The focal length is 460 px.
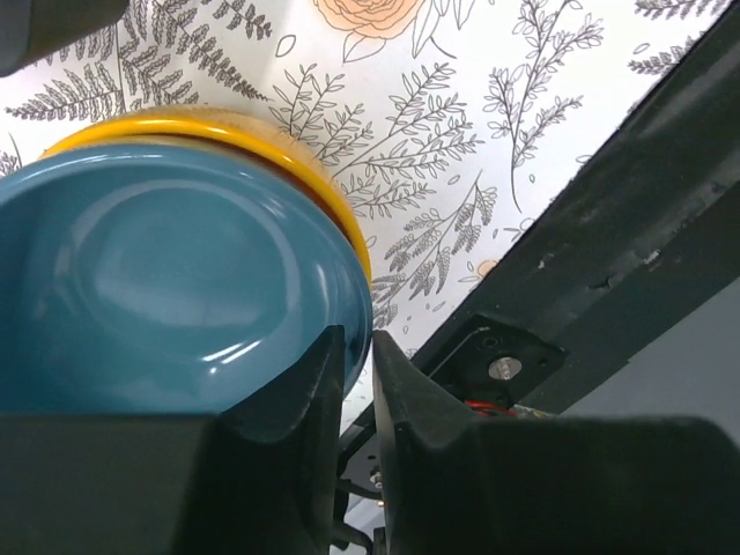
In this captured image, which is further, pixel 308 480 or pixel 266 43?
pixel 266 43

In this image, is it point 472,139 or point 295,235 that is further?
point 472,139

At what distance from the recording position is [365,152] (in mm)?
183

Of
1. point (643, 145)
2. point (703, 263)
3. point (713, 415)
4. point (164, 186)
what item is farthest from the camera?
point (713, 415)

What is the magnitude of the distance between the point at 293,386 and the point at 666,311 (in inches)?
9.59

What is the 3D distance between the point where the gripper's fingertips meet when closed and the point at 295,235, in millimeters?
40

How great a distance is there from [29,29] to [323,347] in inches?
3.58

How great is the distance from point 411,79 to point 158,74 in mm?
90

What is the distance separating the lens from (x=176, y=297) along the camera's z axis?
0.16 metres

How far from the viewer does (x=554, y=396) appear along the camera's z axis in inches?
11.81

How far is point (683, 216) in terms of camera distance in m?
0.21

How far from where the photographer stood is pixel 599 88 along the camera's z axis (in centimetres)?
16.9

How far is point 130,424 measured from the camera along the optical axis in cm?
3.4

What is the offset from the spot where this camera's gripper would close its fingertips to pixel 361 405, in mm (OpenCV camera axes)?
(2, 63, 149)

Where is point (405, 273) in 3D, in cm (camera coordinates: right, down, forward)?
(2.2, -0.4, 22.5)

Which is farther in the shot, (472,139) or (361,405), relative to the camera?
(361,405)

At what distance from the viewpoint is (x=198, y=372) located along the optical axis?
173 mm

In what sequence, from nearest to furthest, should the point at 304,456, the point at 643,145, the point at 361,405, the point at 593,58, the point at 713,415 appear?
the point at 304,456
the point at 593,58
the point at 643,145
the point at 361,405
the point at 713,415

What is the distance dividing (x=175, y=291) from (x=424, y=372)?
163 mm

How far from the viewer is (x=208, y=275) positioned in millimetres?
161

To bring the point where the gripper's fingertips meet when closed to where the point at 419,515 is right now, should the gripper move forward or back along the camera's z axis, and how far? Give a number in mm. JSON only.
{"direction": "back", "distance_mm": 91}

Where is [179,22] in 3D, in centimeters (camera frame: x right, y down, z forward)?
(-6.0, -8.6, 15.0)

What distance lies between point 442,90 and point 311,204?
0.272ft

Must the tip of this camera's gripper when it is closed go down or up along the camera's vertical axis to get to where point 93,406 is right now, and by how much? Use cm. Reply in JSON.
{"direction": "down", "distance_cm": 2.6}

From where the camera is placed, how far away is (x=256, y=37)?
6.05 inches

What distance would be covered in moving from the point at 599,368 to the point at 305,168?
24.6cm

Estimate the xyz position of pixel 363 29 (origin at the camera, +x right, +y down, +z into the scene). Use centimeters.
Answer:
(0.1, -8.6, 15.3)
